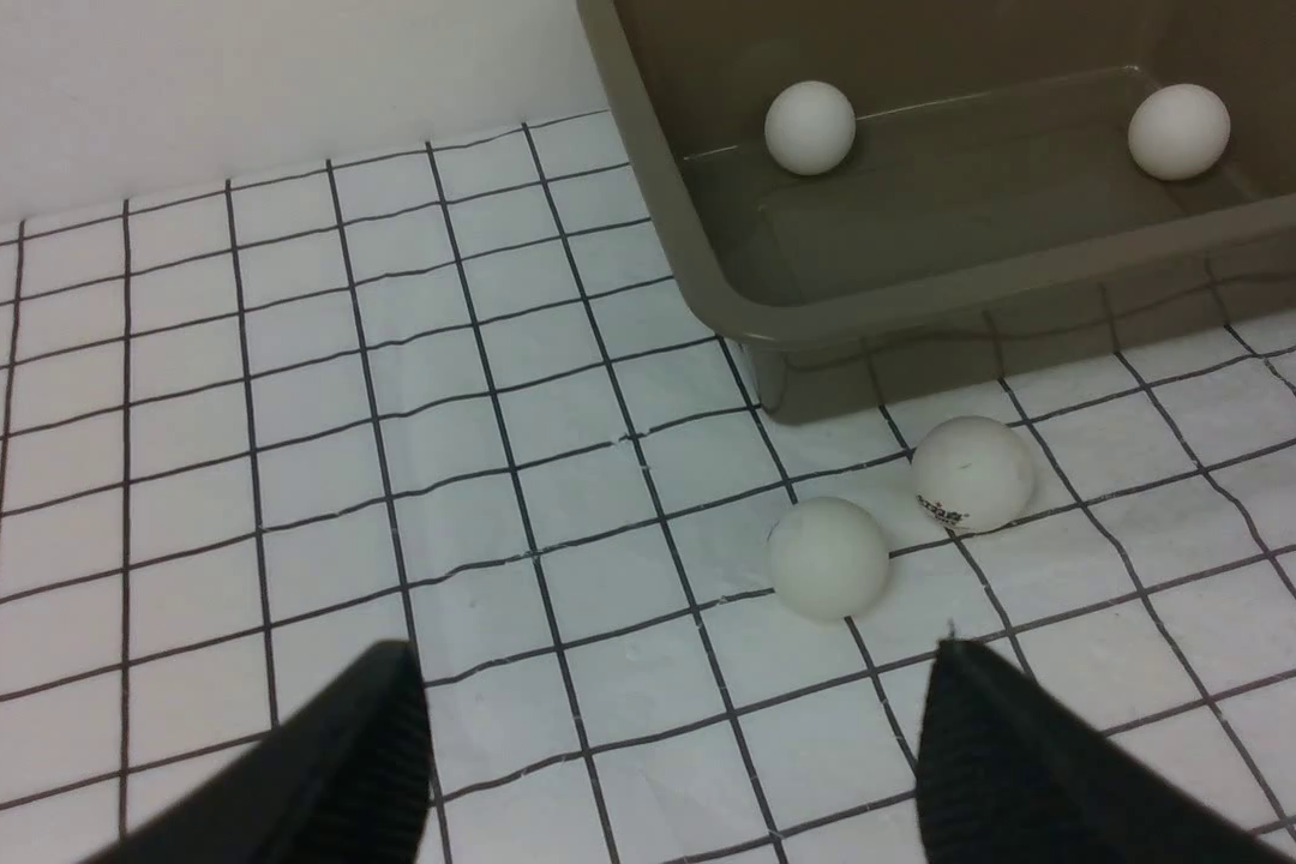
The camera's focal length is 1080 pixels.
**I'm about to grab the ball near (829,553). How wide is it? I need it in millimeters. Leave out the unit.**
39

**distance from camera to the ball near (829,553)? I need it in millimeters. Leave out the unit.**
347

